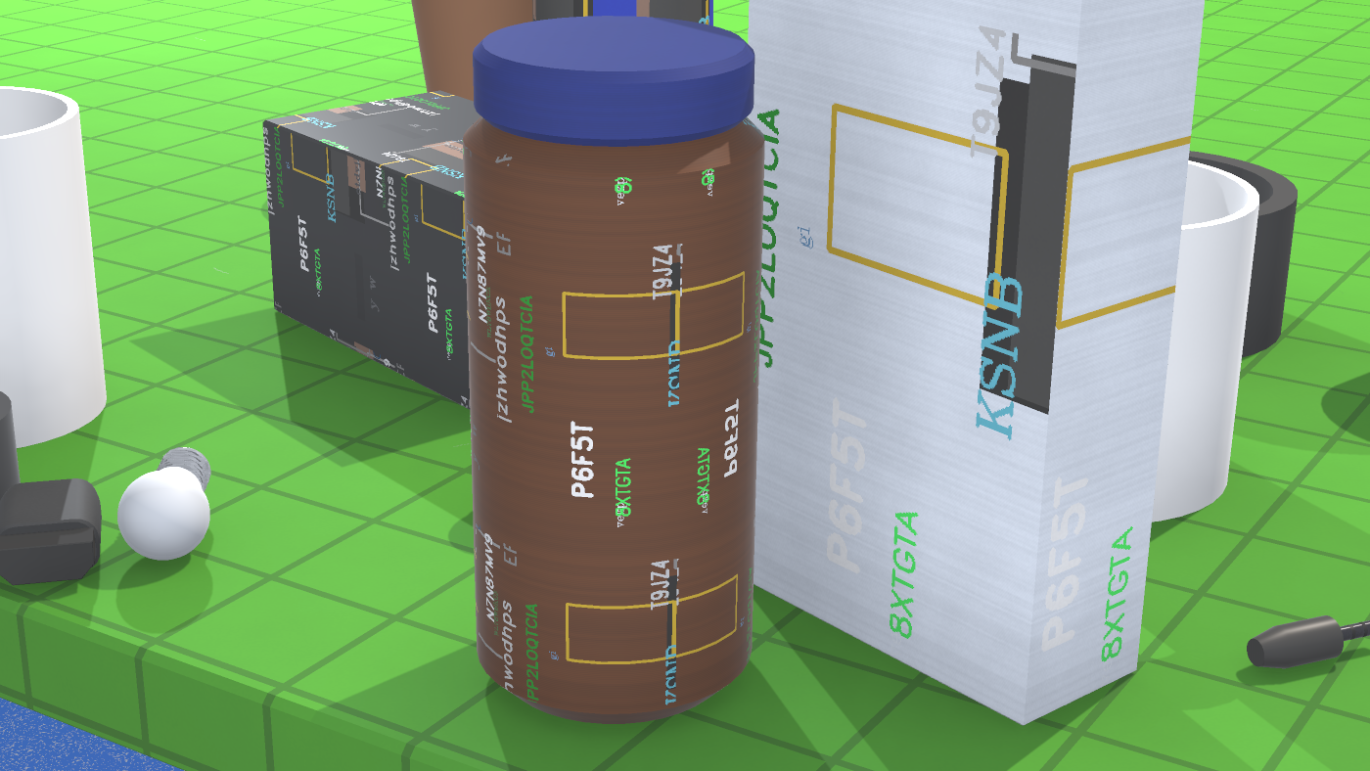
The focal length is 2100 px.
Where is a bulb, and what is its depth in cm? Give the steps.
Location: (167, 507)
Endpoints: (119, 503), (207, 503)
Span in pixels = 207 - 119 = 88 px
Physical span ≈ 2.2 cm
Distance = focal length · physical span / span in pixels = 2100 · 2.2 / 88 = 52.5 cm
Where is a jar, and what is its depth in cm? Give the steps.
Location: (614, 361)
Endpoints: (614, 16), (614, 723)
Span in pixels = 723 - 16 = 707 px
Physical span ≈ 15.3 cm
Distance = focal length · physical span / span in pixels = 2100 · 15.3 / 707 = 45.4 cm
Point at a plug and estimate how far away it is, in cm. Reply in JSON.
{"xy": [1302, 642], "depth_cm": 48.5}
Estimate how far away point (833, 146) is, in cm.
46.7
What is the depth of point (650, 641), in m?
0.45
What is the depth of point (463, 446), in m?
0.61
